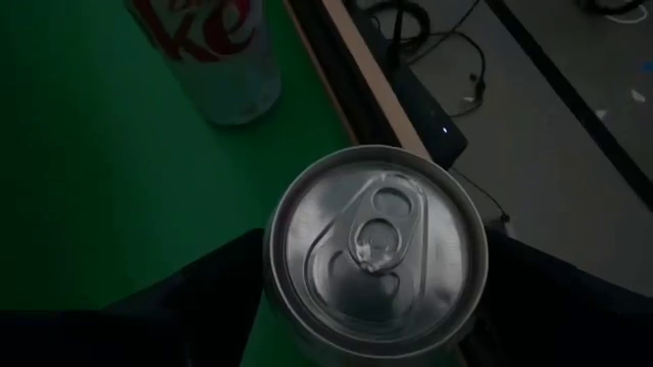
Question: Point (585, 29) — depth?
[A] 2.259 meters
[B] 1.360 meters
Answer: B

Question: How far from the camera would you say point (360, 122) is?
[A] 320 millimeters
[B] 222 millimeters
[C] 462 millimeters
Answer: B

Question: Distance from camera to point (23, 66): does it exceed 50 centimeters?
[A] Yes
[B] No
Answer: B

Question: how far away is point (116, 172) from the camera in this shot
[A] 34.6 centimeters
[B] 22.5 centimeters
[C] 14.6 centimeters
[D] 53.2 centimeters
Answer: B

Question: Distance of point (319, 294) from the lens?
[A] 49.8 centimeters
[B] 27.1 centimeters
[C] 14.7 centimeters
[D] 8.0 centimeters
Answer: D

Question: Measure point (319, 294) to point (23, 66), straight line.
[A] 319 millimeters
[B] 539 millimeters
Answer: A

